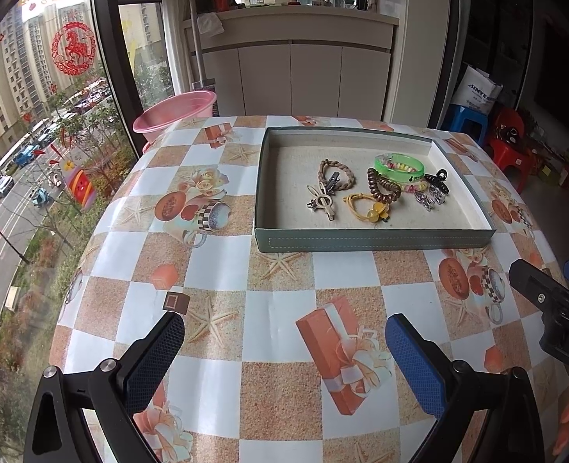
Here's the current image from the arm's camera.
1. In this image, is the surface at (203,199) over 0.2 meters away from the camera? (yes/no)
yes
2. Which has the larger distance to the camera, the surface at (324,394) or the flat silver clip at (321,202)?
the flat silver clip at (321,202)
